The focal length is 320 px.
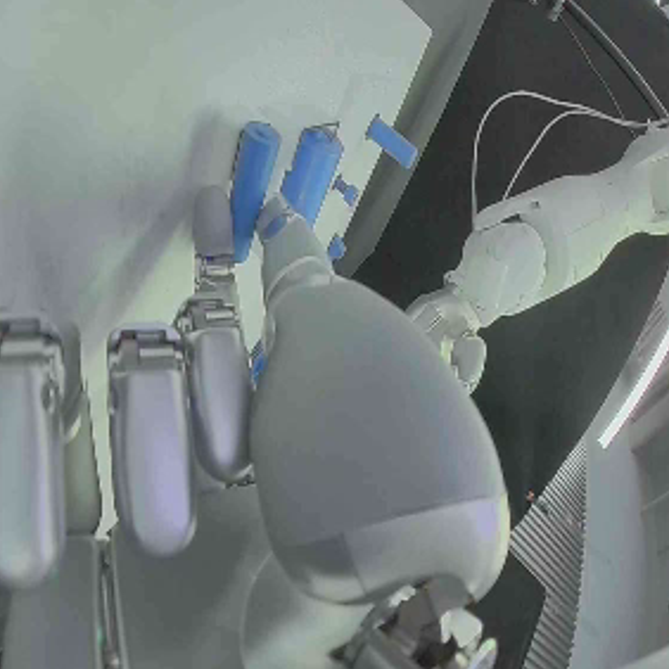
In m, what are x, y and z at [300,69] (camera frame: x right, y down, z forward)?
(-0.013, -0.102, 0.133)

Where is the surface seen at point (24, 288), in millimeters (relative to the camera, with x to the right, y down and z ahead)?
(-97, -9, 69)

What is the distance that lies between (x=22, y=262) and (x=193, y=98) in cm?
7.3

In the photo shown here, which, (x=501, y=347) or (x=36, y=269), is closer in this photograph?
(x=36, y=269)

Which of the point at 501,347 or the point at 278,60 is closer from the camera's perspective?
the point at 278,60

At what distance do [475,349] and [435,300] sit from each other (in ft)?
0.253

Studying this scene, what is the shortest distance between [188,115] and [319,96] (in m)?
0.092

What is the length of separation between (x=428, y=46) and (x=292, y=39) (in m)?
0.256

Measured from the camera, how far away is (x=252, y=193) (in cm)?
12.3

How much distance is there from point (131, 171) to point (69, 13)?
0.048 m

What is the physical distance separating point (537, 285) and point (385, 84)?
272mm

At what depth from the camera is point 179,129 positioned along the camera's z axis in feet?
0.308

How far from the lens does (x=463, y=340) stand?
1.255 ft

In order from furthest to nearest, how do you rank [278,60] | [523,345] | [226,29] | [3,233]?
[523,345], [278,60], [226,29], [3,233]

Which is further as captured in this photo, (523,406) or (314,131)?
(523,406)

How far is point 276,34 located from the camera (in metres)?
0.106

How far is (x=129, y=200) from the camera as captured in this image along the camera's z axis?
0.092 m

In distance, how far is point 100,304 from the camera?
0.107 m

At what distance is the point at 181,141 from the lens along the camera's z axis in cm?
9.8

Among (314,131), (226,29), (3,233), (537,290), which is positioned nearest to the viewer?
(3,233)

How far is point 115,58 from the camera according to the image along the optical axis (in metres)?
0.059

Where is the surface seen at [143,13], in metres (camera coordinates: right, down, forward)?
(-0.049, -0.070, 0.058)

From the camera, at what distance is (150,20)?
0.061 meters
